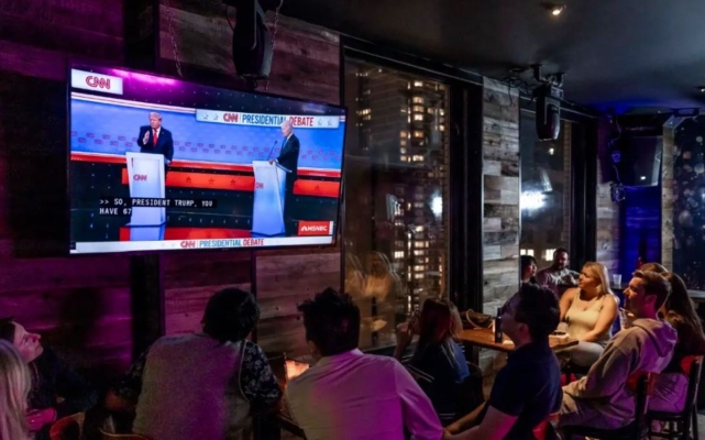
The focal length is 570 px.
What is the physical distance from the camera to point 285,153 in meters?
3.10

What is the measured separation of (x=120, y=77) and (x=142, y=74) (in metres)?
0.10

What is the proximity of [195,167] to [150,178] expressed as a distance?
0.24 m

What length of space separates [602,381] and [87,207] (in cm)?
256

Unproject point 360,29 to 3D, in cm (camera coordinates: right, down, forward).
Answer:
(5, -125, 377)

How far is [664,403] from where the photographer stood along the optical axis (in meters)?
3.13

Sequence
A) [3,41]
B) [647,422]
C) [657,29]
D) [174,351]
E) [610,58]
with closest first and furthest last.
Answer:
[174,351] → [3,41] → [647,422] → [657,29] → [610,58]

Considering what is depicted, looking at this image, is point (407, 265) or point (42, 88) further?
point (407, 265)

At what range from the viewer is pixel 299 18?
356 cm

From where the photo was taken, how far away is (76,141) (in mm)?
2379

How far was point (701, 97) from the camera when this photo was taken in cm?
609

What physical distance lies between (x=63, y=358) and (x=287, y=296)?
1315 millimetres

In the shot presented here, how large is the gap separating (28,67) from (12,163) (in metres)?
0.44

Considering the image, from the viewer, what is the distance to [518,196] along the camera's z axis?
5.46 meters

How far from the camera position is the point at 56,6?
2.70 m

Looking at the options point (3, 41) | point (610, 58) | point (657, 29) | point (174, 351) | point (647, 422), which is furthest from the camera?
point (610, 58)

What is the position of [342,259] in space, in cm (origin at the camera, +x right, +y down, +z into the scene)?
(-7, 26, 389)

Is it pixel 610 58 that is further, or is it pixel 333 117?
pixel 610 58

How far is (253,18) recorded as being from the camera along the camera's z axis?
2709mm

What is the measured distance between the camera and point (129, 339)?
2.95 metres

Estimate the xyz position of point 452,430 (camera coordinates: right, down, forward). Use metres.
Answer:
(0.42, 0.87, 2.38)

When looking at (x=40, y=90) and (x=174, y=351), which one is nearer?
(x=174, y=351)

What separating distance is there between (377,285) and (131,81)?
8.38 ft
